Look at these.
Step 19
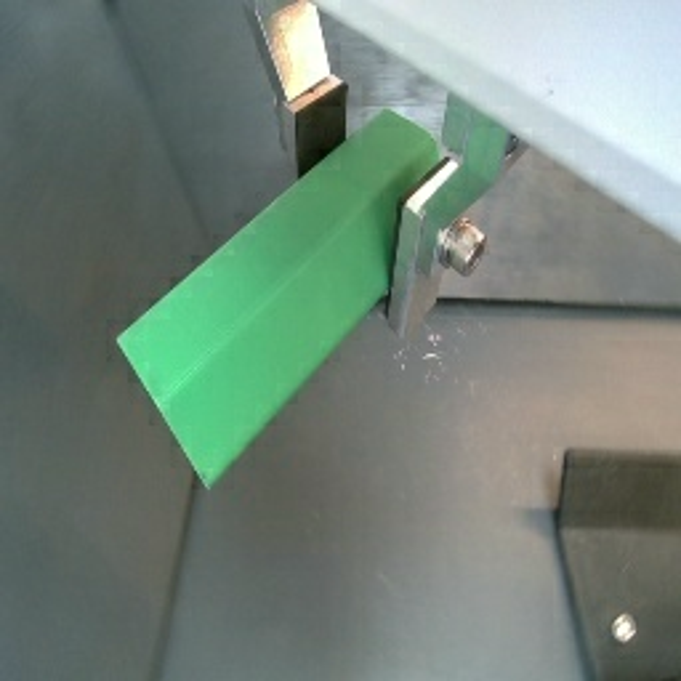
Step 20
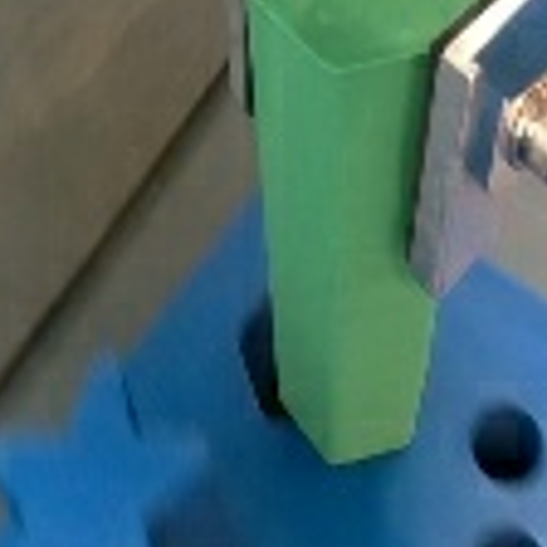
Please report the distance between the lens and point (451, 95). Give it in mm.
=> It's about 115 mm away.
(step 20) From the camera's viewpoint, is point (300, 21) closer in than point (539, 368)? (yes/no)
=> yes
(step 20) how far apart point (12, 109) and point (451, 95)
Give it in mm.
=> Around 201 mm, point to point.
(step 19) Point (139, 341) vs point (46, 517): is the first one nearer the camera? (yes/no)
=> yes
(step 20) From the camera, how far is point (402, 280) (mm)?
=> 157 mm from the camera.
